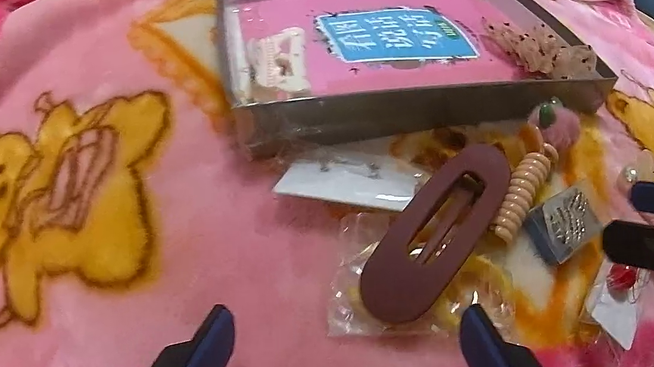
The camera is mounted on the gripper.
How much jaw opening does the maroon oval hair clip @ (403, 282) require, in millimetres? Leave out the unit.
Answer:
33
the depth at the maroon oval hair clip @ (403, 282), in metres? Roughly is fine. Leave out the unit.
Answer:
0.14
